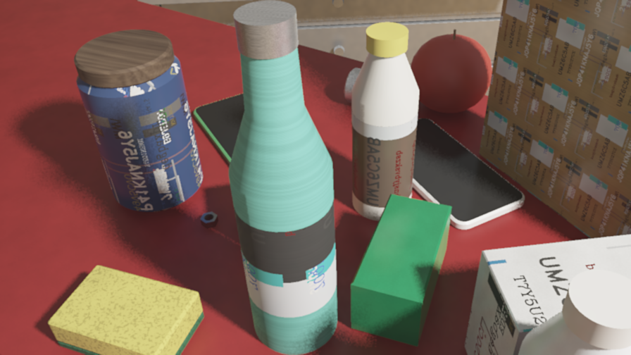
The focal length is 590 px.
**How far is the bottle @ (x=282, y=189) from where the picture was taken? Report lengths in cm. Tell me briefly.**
Depth: 31.7 cm.

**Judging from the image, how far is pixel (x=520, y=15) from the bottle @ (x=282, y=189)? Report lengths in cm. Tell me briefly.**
Just about 26.8 cm.

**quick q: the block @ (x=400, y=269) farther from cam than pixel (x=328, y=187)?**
yes

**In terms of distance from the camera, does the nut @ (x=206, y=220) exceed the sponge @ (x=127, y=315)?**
yes

